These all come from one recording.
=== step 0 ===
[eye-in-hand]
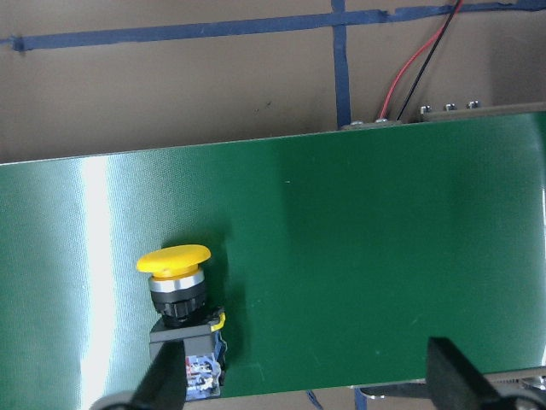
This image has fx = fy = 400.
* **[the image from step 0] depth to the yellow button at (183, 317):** 21.6 cm
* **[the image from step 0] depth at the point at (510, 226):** 23.3 cm
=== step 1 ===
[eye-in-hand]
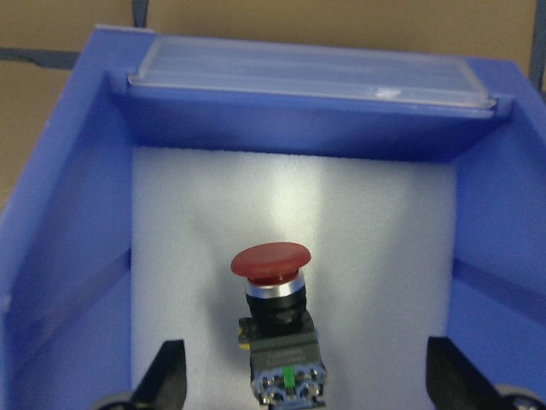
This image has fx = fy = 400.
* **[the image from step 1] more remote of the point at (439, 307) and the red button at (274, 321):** The point at (439, 307)
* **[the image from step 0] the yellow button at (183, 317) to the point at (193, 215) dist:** 5.7 cm
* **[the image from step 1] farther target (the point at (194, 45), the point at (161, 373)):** The point at (194, 45)
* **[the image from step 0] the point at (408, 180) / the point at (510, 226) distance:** 6.7 cm
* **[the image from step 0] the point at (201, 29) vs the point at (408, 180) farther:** The point at (201, 29)
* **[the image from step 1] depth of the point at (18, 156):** 22.6 cm
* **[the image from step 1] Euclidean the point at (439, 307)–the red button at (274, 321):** 10.1 cm
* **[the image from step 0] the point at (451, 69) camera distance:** 29.3 cm
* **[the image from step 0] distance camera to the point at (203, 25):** 29.1 cm
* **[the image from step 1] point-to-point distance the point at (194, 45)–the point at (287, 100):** 5.1 cm
